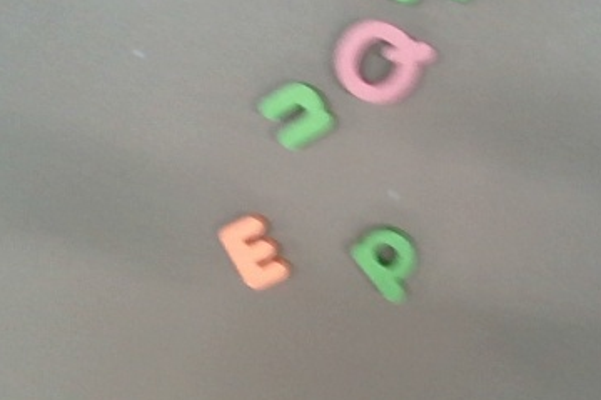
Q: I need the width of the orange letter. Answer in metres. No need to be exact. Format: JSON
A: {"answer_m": 0.02}
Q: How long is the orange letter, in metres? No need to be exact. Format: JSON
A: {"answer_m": 0.03}
